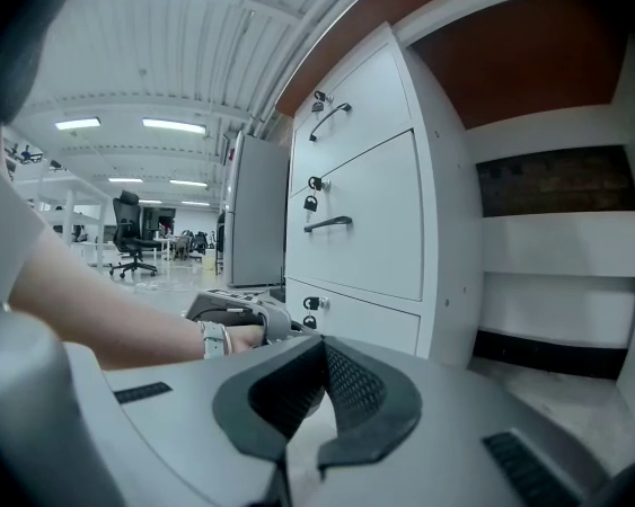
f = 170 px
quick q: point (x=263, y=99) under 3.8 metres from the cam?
Yes.
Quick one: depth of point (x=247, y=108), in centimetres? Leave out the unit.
243.1
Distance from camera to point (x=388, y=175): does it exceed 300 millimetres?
No.
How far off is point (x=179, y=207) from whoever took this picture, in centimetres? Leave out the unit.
388.4
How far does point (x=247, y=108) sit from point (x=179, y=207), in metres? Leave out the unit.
3.182
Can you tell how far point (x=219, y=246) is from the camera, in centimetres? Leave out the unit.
236.6
